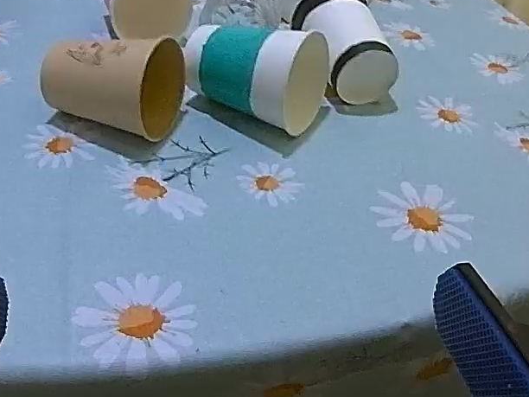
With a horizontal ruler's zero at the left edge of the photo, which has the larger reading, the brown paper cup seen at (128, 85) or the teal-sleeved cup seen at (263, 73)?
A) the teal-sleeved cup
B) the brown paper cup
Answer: A) the teal-sleeved cup
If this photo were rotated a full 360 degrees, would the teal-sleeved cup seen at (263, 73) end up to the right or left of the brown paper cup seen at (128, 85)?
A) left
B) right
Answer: B) right
